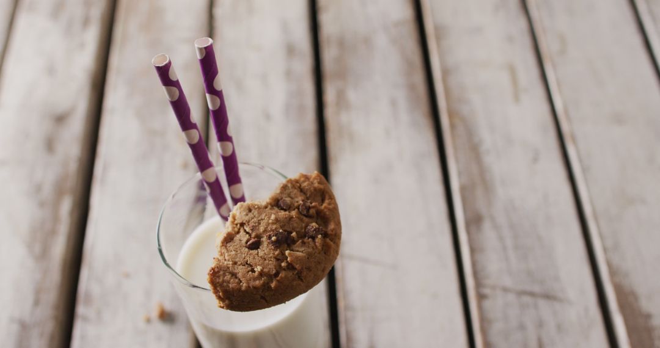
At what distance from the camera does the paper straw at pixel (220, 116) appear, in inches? about 17.4 inches
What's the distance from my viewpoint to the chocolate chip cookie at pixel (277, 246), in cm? about 43.5 centimetres
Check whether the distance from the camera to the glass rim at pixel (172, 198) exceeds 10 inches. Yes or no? yes
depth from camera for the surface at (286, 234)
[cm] about 43.7 centimetres
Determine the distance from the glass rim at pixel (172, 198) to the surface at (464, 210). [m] about 0.191 metres
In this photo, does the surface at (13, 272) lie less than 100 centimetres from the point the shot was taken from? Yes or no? yes
